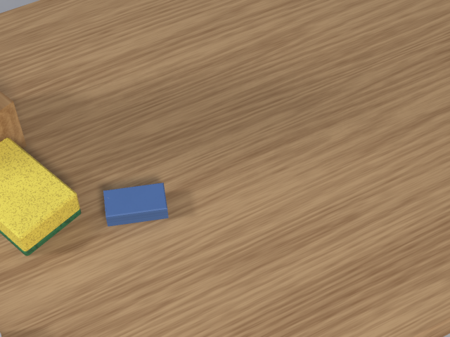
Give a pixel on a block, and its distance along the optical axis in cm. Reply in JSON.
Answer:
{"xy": [135, 204], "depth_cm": 71.0}

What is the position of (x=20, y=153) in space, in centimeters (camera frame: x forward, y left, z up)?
(72.7, 17.5, 1.3)

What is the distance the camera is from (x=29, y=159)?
0.72 meters

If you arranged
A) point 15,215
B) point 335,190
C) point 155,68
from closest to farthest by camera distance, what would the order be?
point 15,215, point 335,190, point 155,68

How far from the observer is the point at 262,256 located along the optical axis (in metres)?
0.69

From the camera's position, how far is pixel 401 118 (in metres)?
0.79

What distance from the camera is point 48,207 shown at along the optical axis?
0.69 metres

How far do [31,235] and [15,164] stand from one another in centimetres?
7.1

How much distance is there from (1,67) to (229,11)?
0.773 ft

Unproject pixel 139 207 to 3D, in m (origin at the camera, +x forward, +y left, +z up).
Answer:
(0.708, 0.071, -0.032)

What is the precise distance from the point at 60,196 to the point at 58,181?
0.051ft

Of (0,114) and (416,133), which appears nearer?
(0,114)

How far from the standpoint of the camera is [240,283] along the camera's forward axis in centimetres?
68.0

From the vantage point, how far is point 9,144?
2.406 feet

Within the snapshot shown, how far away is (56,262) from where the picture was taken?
694 millimetres

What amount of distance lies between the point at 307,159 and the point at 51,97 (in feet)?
0.82

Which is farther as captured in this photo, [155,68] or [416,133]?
[155,68]

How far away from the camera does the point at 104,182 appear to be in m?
0.74
